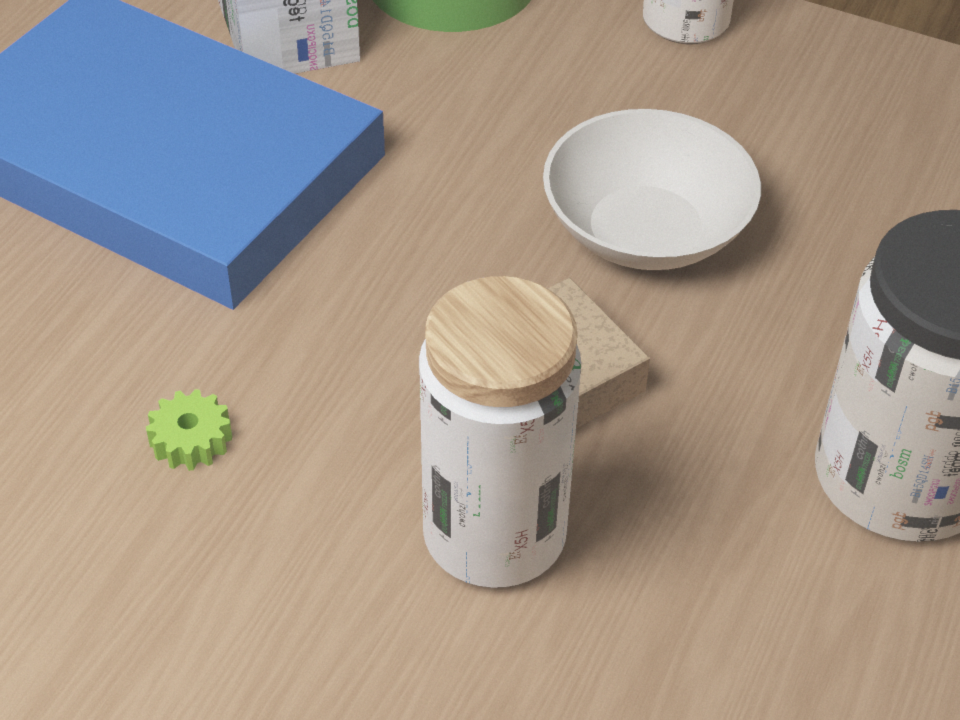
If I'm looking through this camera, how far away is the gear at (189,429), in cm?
78.5 cm
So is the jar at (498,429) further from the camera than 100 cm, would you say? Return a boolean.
False
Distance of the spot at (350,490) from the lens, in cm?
77.8 cm
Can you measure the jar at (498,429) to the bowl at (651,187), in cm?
29.8 cm
